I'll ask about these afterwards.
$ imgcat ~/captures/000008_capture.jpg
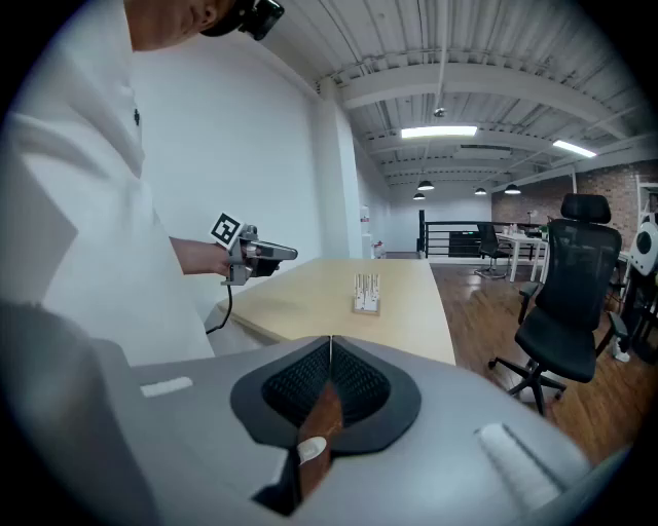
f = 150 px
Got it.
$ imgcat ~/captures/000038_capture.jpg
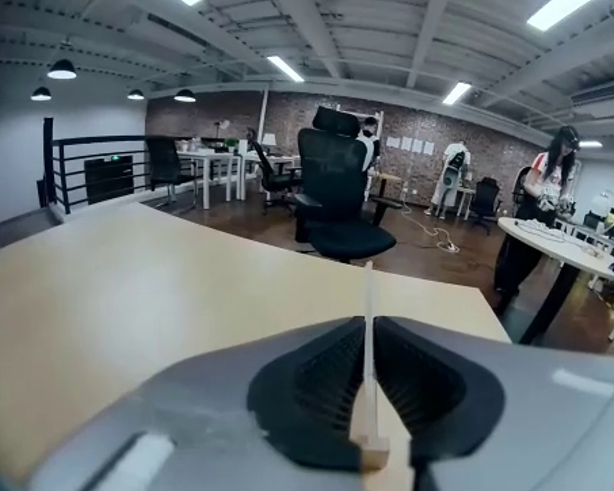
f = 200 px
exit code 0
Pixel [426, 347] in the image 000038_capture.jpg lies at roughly 2.9 inches from the camera.
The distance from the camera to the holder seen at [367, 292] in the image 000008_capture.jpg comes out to 20.8 inches.
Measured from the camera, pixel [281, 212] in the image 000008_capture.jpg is 42.9 inches away.
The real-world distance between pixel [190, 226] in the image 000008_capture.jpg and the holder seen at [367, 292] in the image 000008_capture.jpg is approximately 32.6 inches.
